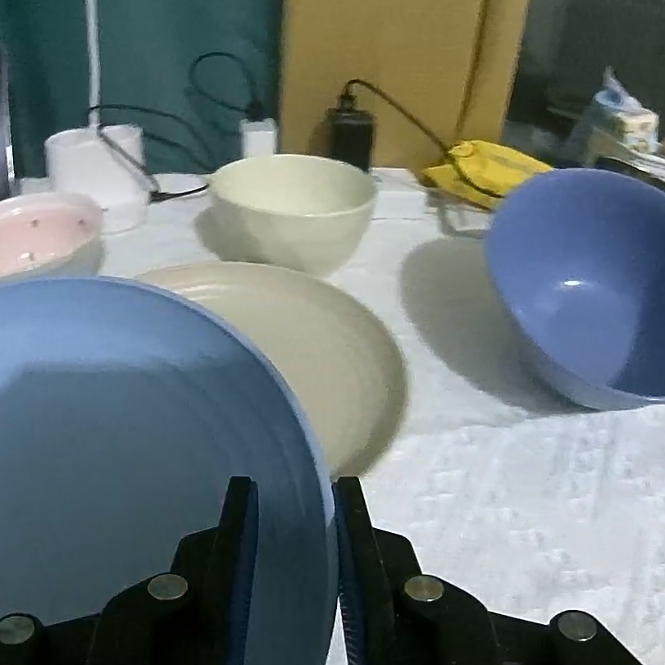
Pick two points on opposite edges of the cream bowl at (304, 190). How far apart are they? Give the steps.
Real span ≈ 10.4 cm
Edges: (211, 195), (367, 225)
Span in pixels = √((367 − 211)² + (225 − 195)²) = 159 px
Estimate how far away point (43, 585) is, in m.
0.137
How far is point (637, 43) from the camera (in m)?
0.615
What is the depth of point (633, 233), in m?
0.271
